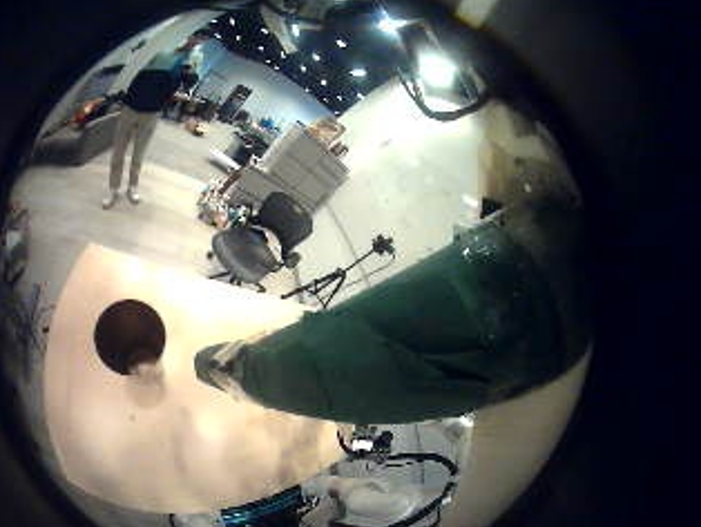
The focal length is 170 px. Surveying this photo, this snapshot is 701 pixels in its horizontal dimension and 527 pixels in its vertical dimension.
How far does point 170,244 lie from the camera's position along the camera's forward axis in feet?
2.985

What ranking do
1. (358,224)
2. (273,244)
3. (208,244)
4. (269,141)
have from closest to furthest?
(208,244), (358,224), (273,244), (269,141)

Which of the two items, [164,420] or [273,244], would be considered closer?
[164,420]

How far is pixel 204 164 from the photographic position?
80.48 inches

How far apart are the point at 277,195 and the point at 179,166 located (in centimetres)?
220.8

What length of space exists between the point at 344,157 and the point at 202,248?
7.763 ft

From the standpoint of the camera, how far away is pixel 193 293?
36.6cm

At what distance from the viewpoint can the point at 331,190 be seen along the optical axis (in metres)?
2.351

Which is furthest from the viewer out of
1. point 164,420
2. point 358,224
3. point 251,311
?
point 358,224

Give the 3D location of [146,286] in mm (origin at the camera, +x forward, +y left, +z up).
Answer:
(233, 563, -39)

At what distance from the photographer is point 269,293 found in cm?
163.4

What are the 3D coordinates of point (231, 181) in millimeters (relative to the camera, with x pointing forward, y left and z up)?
(1846, 1537, 1241)

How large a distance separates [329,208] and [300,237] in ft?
3.976

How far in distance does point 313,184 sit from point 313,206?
0.353m

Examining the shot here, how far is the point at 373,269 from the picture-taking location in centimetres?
159.9

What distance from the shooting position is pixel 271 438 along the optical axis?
293mm

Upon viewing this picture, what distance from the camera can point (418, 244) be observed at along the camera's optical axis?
4.737ft

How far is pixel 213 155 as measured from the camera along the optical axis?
2.161m

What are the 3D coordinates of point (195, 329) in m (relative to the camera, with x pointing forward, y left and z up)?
(0.313, 0.435, -0.182)

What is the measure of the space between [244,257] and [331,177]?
170.9 centimetres

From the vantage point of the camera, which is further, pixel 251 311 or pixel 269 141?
pixel 269 141

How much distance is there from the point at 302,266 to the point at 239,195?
4.195 ft

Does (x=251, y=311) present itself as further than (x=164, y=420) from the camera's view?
Yes
